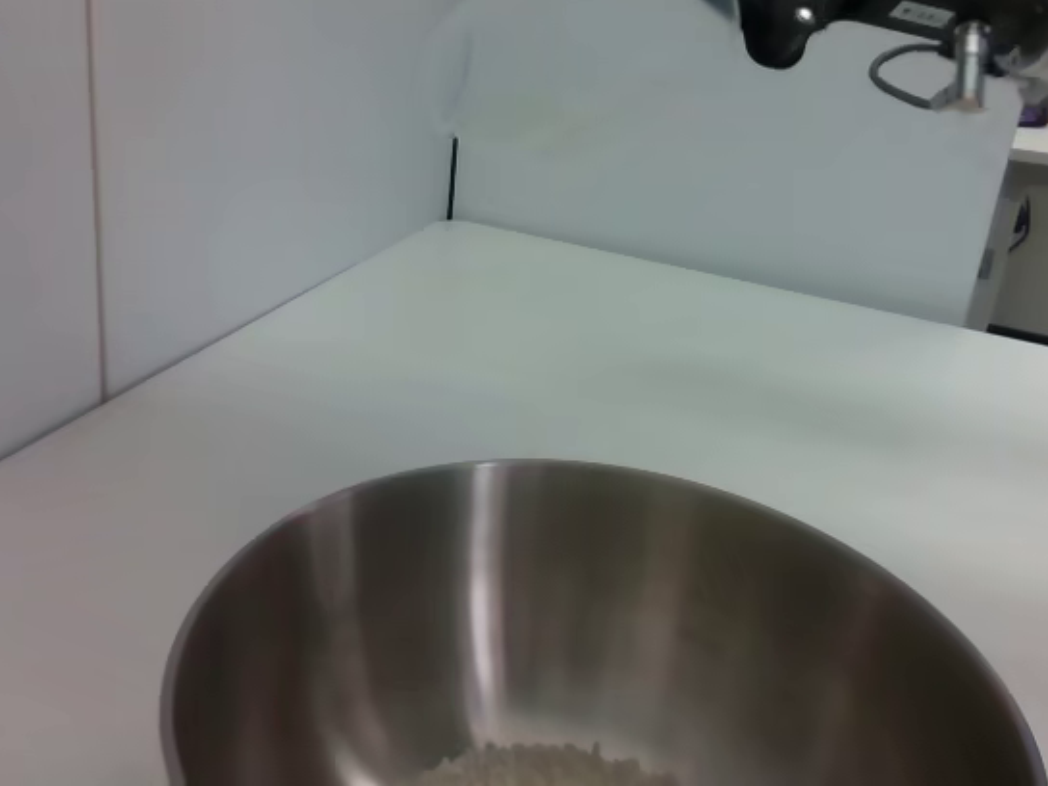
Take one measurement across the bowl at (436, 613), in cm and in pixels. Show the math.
Physical span ≈ 21.8 cm
Edges: (183, 624), (950, 624)
Apparent span = 950 - 183 = 767 px
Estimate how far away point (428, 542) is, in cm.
38.7
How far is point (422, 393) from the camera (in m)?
0.650
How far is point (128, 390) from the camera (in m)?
0.622
